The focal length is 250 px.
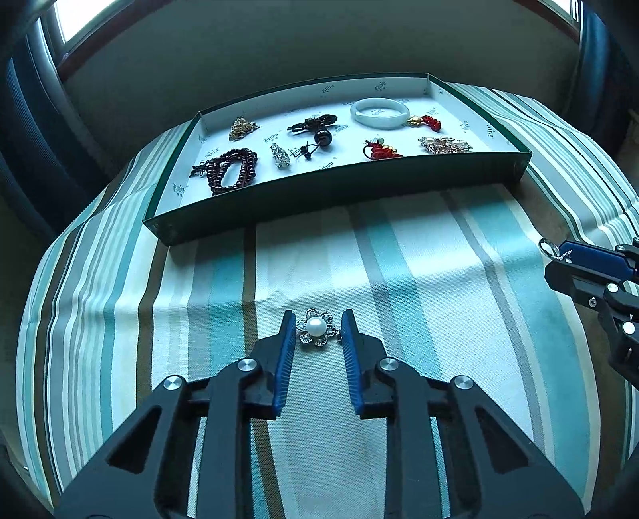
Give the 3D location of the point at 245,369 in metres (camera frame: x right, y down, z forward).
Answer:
(-0.024, 0.037, 0.073)

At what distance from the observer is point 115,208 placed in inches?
9.45

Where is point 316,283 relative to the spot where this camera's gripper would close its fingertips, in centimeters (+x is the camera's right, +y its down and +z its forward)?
(-0.1, -2.0, 1.6)

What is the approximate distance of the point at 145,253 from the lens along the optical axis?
0.185 meters

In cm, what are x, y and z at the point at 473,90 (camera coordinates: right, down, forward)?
(32.9, -35.9, 35.1)

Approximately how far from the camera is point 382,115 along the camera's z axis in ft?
0.823

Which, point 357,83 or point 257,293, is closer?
point 257,293

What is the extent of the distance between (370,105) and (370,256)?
228 mm

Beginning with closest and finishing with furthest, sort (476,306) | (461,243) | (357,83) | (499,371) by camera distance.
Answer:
(499,371)
(476,306)
(461,243)
(357,83)

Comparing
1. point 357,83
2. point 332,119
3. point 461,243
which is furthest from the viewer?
point 357,83

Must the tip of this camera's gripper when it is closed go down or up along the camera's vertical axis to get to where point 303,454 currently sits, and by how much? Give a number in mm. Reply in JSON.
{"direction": "down", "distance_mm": 63}

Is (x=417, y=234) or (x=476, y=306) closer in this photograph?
(x=476, y=306)

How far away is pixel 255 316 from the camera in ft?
0.459

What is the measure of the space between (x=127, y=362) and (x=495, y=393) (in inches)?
9.55

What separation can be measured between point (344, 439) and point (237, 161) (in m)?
0.248

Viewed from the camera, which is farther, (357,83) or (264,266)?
(357,83)

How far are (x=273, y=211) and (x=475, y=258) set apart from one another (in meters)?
0.143

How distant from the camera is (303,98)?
28.0cm

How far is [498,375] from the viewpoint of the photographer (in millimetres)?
98

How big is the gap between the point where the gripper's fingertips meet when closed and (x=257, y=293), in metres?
0.043

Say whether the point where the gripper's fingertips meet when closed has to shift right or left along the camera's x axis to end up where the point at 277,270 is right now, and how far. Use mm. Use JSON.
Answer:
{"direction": "left", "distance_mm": 26}

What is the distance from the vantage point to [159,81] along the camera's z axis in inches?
17.43

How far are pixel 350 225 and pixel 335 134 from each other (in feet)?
0.414

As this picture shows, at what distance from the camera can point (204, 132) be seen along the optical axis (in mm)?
281

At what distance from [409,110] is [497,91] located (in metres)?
0.407

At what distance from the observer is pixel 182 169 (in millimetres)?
222

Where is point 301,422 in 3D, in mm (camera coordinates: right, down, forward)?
(-9, 83, 105)
